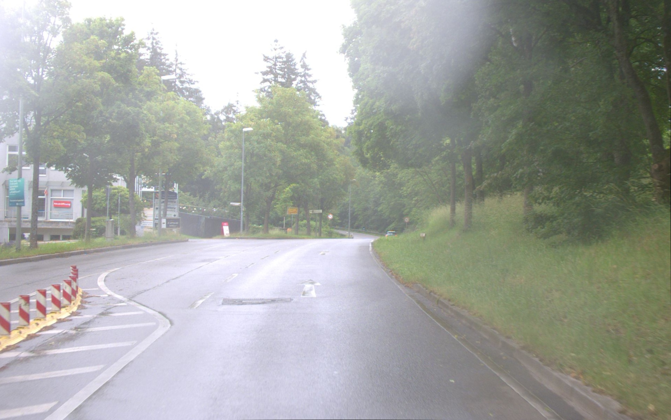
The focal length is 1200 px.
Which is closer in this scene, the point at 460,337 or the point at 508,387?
the point at 508,387

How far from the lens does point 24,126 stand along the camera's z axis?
127 feet

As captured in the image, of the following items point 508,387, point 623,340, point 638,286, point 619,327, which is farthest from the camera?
point 638,286

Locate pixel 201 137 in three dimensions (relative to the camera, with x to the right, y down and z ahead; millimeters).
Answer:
(-7336, -3785, 66588)

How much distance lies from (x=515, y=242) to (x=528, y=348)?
22.2 meters

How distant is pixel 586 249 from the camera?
21.2 metres

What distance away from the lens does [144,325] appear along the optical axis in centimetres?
1605

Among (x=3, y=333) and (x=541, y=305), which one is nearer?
(x=3, y=333)

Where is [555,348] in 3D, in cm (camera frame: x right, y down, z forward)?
(203, 129, 1094)

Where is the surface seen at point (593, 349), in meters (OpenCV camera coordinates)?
(2.25, 1.23, 10.36)

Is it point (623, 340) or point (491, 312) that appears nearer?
point (623, 340)

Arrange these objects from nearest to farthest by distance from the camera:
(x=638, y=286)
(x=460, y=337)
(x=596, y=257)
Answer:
(x=460, y=337) < (x=638, y=286) < (x=596, y=257)

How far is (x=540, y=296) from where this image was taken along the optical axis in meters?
15.1

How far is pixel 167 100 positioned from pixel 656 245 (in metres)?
33.3

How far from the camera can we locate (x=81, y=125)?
158ft

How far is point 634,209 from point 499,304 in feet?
24.1

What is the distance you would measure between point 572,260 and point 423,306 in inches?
115

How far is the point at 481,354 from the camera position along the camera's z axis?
40.4 feet

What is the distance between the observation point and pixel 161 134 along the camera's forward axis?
57.8 meters

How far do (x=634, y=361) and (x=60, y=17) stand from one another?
31.3 m

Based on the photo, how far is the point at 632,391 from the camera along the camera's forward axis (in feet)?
28.0

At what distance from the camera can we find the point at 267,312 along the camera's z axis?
687 inches

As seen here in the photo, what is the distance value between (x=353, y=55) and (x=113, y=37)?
17.6 metres
